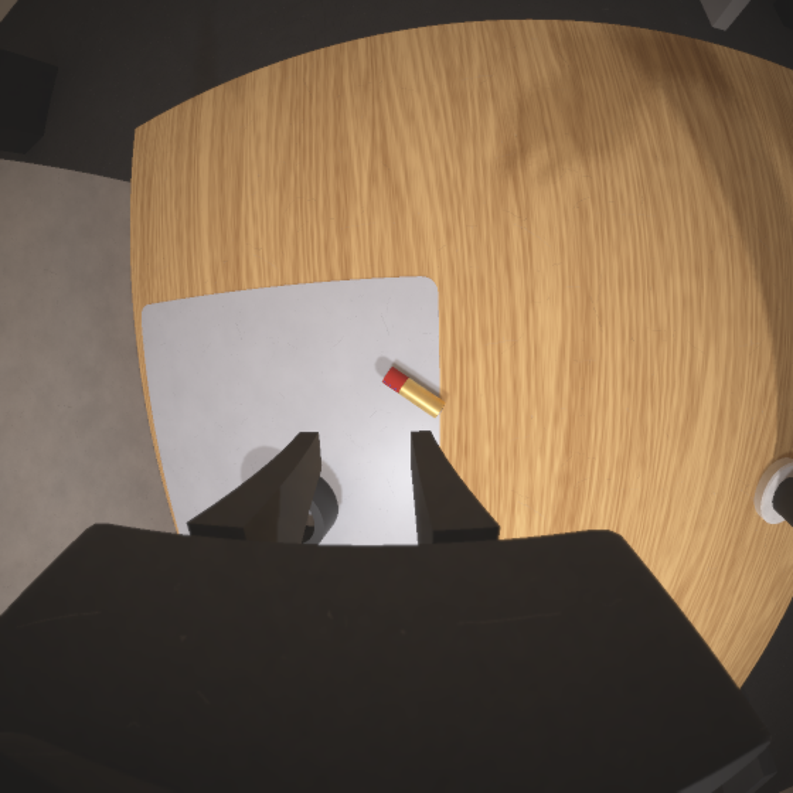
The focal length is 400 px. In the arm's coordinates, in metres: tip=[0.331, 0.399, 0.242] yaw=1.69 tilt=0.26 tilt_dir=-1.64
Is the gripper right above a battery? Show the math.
Battery: at (414, 392)
Going straight down, the gripper lands at: (453, 350)
Error right in the picture ~ -0.038 m
Error up in the picture ~ -0.044 m
Picture right, in the arm's axes = (cos(yaw), sin(yaw)) = (cos(1.69), sin(1.69)) = (-0.119, 0.993)
Picture up, in the arm's axes = (-sin(yaw), cos(yaw)) = (-0.993, -0.119)
Move = error right * picture right + error up * picture up = -0.038 * (-0.119, 0.993) + (-0.044) * (-0.993, -0.119) = (0.048, -0.032) m
Goal = tip + move = (0.331, 0.399) + (0.048, -0.032) = (0.379, 0.367) m
Length of the move = sqrt(0.048**2 + (-0.032)**2) = 0.058 m
Lined up (within 0.02 m)? 0.058 >= 0.02, so no
